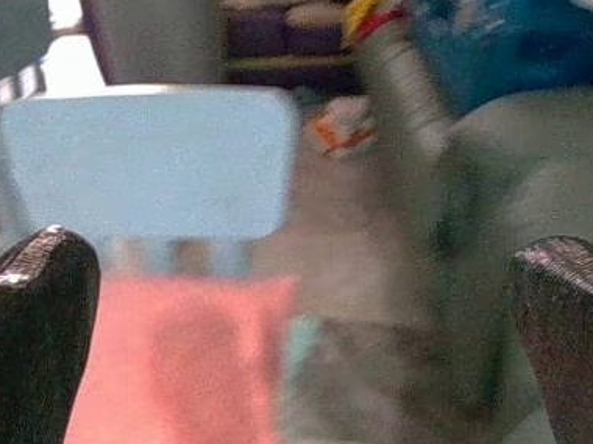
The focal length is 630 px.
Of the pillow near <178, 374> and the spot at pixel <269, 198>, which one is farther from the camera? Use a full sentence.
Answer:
Of the spot at pixel <269, 198> and the pillow near <178, 374>, the camera is farther from the spot at pixel <269, 198>.
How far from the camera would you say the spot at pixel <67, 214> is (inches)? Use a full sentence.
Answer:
The range from the camera to the spot at pixel <67, 214> is 31.7 in.
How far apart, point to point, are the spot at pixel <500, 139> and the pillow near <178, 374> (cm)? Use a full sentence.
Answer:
Measured in 3D, the distance from the spot at pixel <500, 139> to the pillow near <178, 374> is 50.4 cm.
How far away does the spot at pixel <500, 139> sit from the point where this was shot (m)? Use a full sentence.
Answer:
Seen from the camera, the spot at pixel <500, 139> lies at a depth of 0.837 m.
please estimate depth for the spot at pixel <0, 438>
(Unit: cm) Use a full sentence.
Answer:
In this image, the depth of the spot at pixel <0, 438> is roughly 6.3 cm.
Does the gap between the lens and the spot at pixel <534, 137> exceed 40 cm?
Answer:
yep
